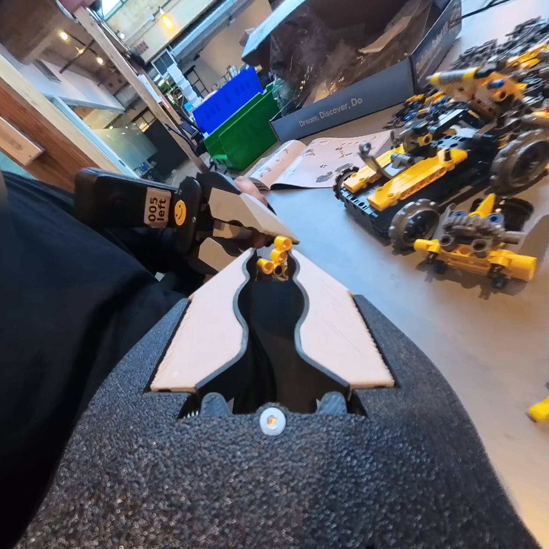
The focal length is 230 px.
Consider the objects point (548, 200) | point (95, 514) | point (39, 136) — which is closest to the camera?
point (95, 514)

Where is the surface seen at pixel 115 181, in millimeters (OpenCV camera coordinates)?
(-130, -76, 190)

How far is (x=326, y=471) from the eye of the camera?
4.4 centimetres

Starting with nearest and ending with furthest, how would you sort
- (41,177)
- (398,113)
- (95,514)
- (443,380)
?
(95,514), (443,380), (398,113), (41,177)

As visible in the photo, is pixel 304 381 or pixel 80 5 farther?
pixel 80 5

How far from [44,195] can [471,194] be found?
47.4cm

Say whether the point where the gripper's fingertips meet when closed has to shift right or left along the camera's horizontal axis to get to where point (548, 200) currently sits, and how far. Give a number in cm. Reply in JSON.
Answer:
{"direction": "right", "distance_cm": 19.0}

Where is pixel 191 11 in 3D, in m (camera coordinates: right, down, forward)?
(-1.793, -5.663, 4.956)

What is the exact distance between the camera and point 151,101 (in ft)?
13.993

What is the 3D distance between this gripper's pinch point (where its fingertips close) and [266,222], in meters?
0.030

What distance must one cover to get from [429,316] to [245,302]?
0.418ft

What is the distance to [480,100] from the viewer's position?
7.46 inches

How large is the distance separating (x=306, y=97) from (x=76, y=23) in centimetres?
640.0

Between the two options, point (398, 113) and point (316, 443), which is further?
point (398, 113)

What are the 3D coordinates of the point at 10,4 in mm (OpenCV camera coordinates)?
(-3784, -3870, 3297)

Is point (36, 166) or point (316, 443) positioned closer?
point (316, 443)

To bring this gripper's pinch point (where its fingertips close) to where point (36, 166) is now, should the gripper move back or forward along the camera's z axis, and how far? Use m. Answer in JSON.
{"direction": "forward", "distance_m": 0.605}

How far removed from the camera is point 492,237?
121mm

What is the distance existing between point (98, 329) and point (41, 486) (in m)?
0.113

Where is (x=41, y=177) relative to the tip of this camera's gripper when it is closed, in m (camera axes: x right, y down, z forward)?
(-0.783, -0.312, 0.623)

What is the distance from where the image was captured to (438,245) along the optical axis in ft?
0.485

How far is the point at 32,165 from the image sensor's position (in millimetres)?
753

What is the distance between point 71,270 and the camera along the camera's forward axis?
24.2cm

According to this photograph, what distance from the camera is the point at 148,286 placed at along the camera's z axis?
0.320 m

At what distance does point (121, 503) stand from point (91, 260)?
0.301m

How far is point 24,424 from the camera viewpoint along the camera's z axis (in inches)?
6.07

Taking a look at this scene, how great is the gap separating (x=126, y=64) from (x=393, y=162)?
5.790m
